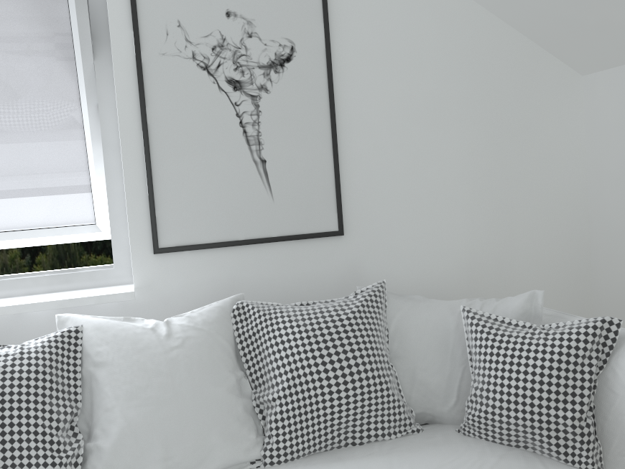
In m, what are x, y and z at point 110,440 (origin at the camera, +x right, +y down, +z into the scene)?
(-0.55, 0.56, 1.73)

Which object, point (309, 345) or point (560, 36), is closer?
point (309, 345)

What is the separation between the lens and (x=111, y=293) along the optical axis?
7.20 ft

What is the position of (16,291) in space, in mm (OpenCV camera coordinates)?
(-1065, 204, 2287)

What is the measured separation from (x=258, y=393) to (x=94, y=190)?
3.96ft

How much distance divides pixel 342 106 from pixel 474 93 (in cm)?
58

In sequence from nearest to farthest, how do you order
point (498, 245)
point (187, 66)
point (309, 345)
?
1. point (309, 345)
2. point (187, 66)
3. point (498, 245)

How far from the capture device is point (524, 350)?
5.93 ft

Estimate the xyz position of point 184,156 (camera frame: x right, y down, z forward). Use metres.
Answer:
(-0.46, -0.28, 2.29)

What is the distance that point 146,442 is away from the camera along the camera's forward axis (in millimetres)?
1727

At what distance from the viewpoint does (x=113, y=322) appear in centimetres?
193

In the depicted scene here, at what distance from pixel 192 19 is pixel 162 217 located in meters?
0.71

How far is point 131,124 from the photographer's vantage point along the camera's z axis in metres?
2.24

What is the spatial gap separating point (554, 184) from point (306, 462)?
1661 mm

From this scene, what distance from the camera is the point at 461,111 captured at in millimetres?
2604

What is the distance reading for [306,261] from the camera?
2.45 meters

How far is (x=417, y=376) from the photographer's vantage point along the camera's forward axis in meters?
2.03

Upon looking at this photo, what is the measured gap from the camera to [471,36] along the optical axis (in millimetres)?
2598

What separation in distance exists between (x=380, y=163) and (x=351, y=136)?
157 millimetres

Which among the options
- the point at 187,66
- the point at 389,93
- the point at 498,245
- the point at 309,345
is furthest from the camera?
the point at 498,245

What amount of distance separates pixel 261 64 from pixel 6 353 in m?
1.30

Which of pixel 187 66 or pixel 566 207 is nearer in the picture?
pixel 187 66
